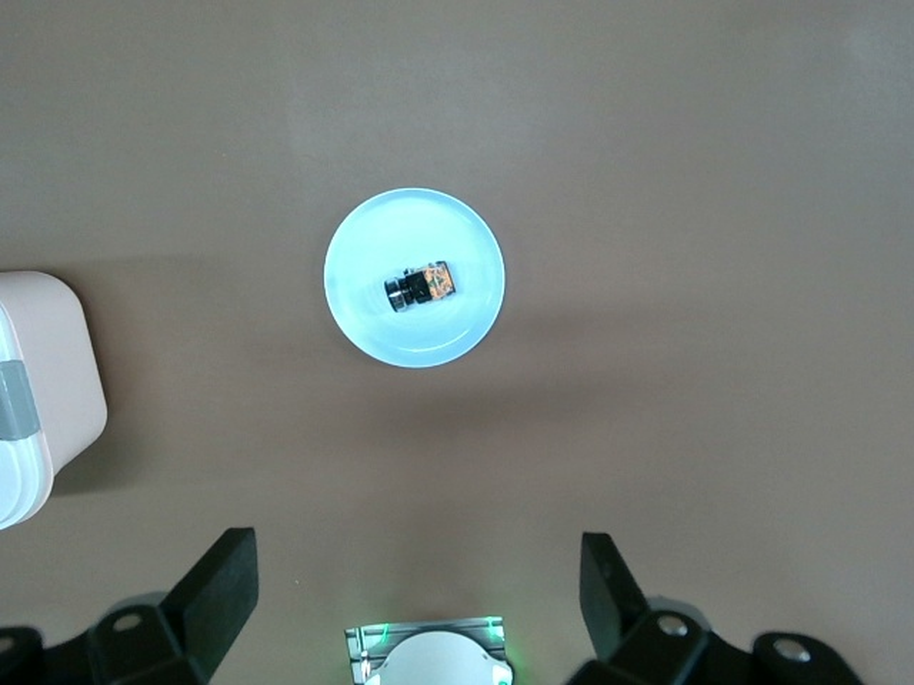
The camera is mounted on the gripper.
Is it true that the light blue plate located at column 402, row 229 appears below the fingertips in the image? no
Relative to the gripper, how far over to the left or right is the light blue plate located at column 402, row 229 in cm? left by 4.5
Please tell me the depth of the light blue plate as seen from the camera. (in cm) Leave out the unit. 56.8
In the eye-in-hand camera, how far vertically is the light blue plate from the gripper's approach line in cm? up by 13.1
